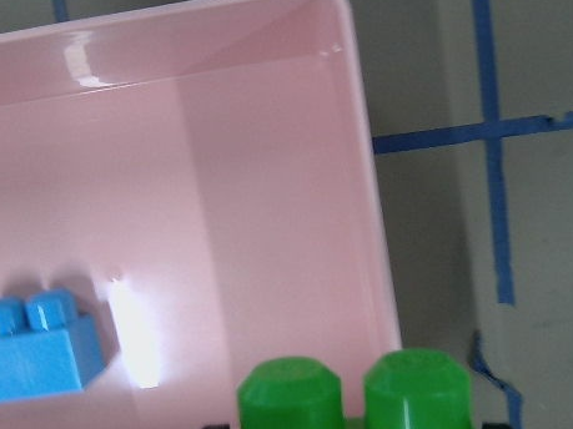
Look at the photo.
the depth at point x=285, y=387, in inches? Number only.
5.4
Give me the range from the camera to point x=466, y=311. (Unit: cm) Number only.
34.0
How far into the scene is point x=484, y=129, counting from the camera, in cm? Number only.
32.9
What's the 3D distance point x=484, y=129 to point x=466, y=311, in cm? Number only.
10.7
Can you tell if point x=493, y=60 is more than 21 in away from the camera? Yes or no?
no
